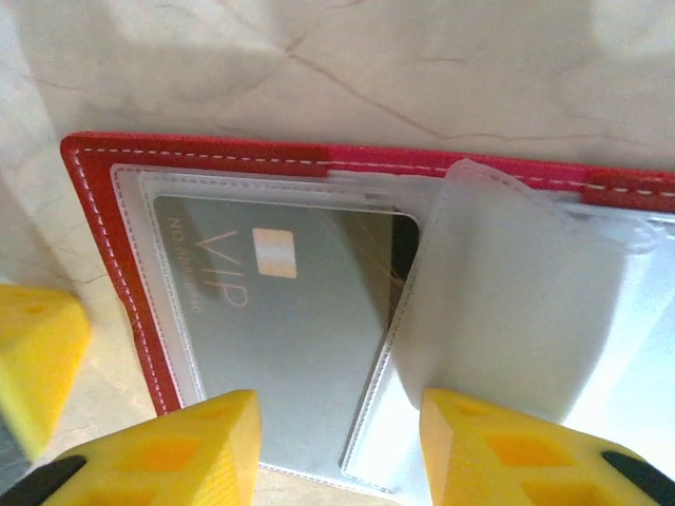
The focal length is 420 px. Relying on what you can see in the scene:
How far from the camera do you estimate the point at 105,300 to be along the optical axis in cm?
12.1

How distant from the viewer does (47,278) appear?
124mm

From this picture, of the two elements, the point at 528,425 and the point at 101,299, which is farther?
the point at 101,299

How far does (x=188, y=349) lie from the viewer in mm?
112

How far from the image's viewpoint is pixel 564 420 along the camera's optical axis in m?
0.080

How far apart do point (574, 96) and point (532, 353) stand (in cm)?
4.3

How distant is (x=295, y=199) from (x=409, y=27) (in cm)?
3.5

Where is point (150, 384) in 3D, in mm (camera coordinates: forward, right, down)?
(130, -57, 41)

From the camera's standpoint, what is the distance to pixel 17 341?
9.5 cm

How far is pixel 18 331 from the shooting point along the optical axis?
0.098 m

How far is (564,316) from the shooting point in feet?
0.224

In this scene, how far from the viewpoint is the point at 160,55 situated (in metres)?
0.078

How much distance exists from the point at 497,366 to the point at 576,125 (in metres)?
0.043

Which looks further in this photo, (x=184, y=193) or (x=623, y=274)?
(x=184, y=193)

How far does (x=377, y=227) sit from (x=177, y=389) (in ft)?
0.287

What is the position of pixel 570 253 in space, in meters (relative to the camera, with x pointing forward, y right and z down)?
(0.065, 0.037, 0.000)

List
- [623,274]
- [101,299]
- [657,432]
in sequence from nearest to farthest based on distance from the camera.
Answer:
[623,274]
[657,432]
[101,299]
